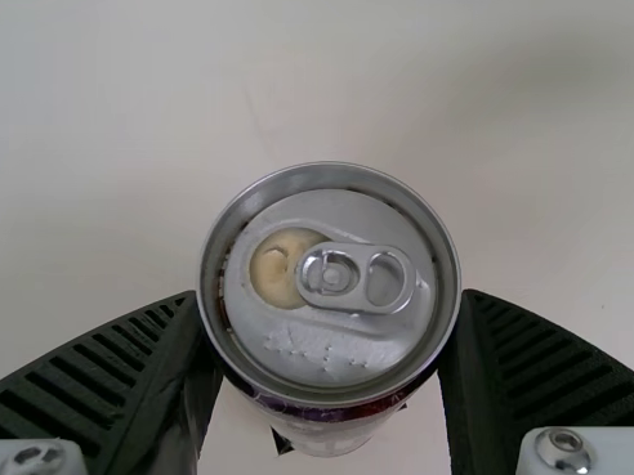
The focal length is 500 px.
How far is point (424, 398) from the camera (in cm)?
27.4
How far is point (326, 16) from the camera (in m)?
0.36
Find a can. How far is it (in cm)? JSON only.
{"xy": [329, 287], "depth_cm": 10.9}
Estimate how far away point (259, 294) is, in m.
0.11
